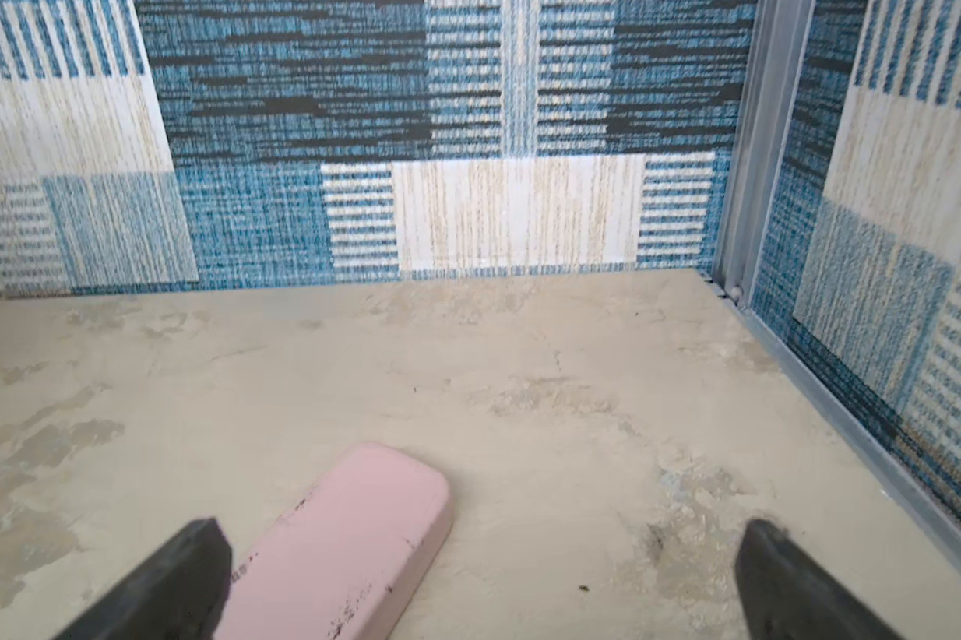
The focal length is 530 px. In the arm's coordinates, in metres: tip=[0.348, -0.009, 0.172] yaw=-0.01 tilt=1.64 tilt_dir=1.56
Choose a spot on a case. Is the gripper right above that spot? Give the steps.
Case: at (339, 590)
Going straight down, the gripper lands: below the image
Offset right in the image ≈ -0.067 m
Offset up in the image ≈ 0.089 m
Image right, in the arm's axes = (cos(yaw), sin(yaw)) = (cos(-0.01), sin(-0.01)) = (1.000, -0.010)
Image up, in the arm's axes = (-sin(yaw), cos(yaw)) = (0.010, 1.000)
Move = offset right × image right + offset up × image up = -0.067 × (1.000, -0.010) + 0.089 × (0.010, 1.000) = (-0.066, 0.090) m
Goal = tip + move = (0.348, -0.009) + (-0.066, 0.090) = (0.282, 0.081) m
Length of the move = √((-0.066)² + 0.090²) = 0.112 m
Lined up (within 0.02 m)? 0.112 ≥ 0.02, so no
